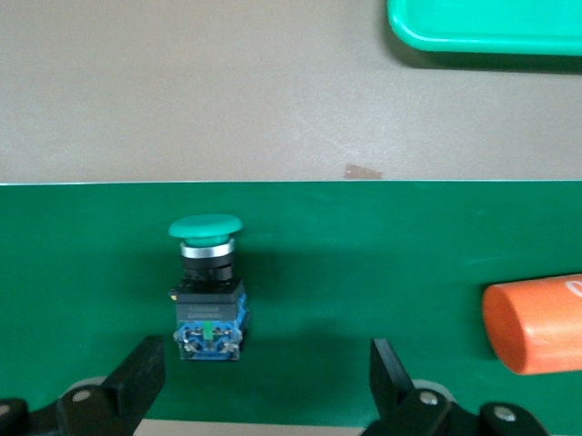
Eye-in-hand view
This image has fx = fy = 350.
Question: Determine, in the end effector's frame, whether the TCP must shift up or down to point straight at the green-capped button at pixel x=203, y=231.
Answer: Up

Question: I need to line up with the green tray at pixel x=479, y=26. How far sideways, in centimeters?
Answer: Right 14.9 cm

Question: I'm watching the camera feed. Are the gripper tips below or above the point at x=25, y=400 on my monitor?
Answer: Above

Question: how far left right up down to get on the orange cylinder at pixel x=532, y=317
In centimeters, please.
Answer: Right 12.8 cm and up 1.1 cm

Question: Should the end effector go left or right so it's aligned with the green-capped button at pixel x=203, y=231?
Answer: Left

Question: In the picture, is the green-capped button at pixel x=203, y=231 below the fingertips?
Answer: No

